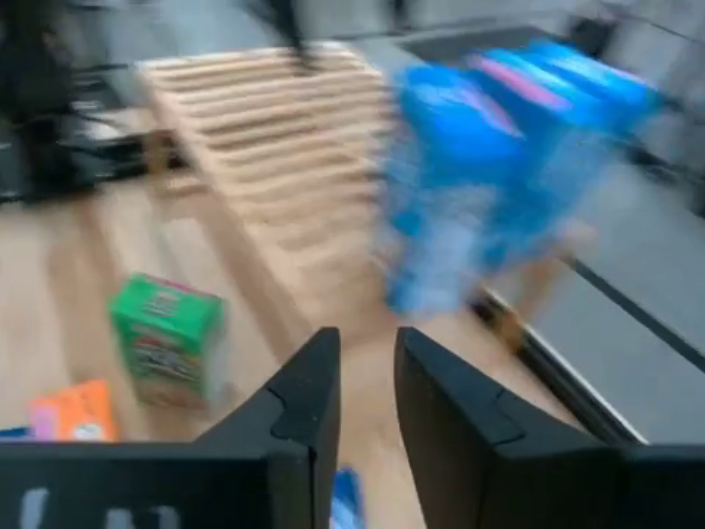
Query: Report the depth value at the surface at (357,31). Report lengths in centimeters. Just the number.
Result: 358.6
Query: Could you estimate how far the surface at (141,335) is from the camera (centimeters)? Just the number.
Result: 33.4
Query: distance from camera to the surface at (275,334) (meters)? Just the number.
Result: 0.474
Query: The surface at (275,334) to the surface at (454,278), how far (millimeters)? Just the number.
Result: 237
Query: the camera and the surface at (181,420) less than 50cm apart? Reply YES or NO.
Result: YES
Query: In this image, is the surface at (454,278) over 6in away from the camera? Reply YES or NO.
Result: YES
